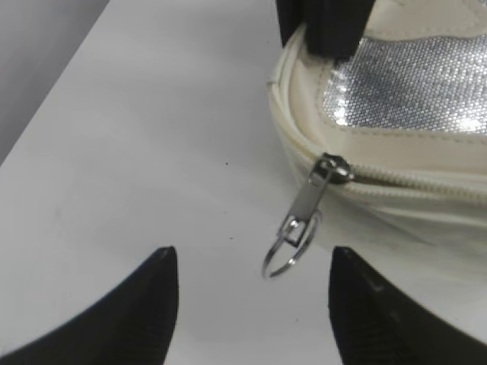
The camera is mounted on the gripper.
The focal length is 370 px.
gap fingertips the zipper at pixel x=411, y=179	5.7cm
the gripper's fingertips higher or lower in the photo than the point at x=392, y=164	lower
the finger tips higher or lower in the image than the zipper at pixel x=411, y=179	lower
